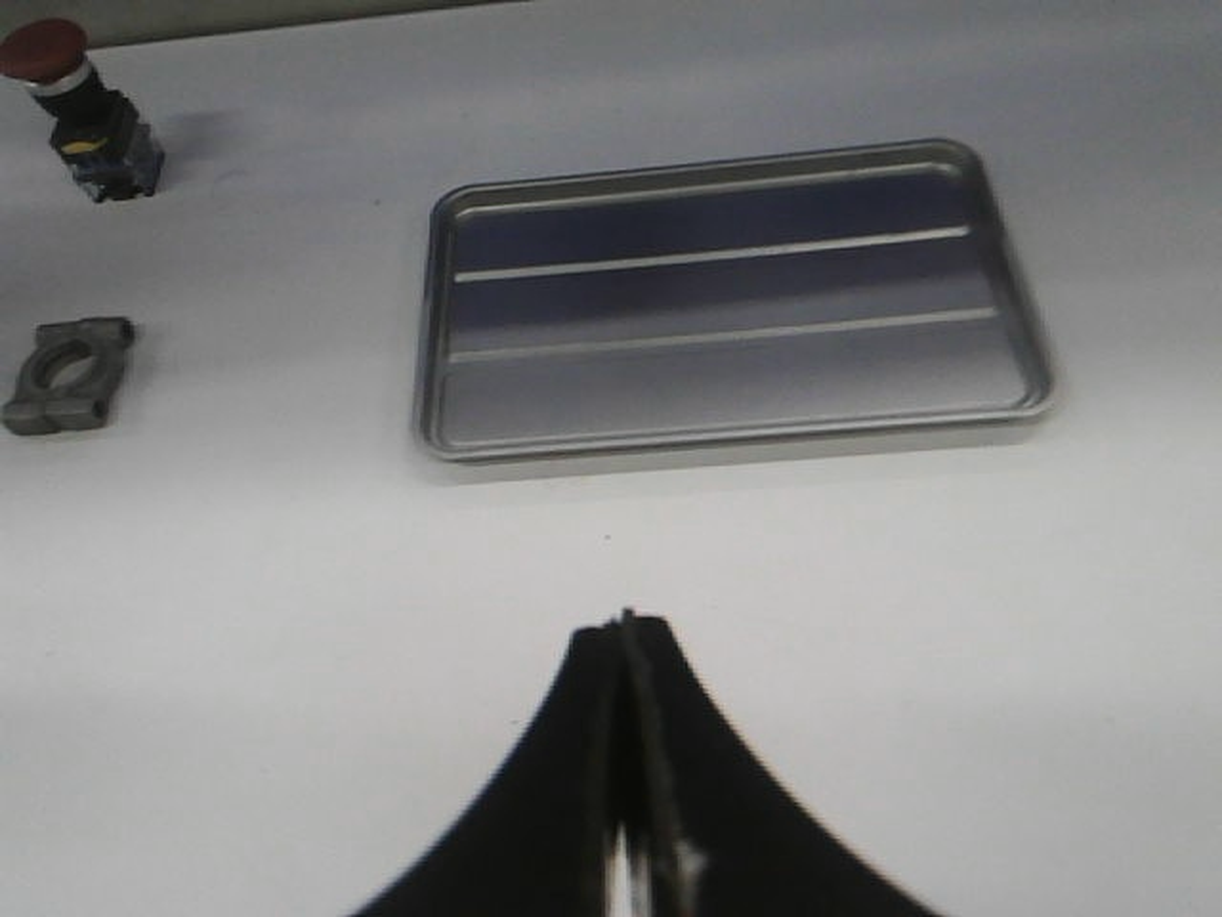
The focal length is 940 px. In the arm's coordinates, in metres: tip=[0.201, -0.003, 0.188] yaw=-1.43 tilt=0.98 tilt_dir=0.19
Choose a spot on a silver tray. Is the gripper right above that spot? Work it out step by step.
Silver tray: pixel (783, 297)
Where the gripper would land: below the picture
Offset right in the picture ≈ 0.054 m
Offset up in the picture ≈ 0.224 m
Picture right, in the arm's axes = (cos(yaw), sin(yaw)) = (cos(-1.43), sin(-1.43)) = (0.140, -0.990)
Picture up, in the arm's axes = (-sin(yaw), cos(yaw)) = (0.990, 0.140)
Move = offset right × picture right + offset up × picture up = 0.054 × (0.140, -0.990) + 0.224 × (0.990, 0.140) = (0.229, -0.022) m
Target = tip + move = (0.201, -0.003) + (0.229, -0.022) = (0.430, -0.025) m
Length of the move = √(0.229² + (-0.022)²) = 0.230 m
Lined up (within 0.02 m)? 0.230 ≥ 0.02, so no
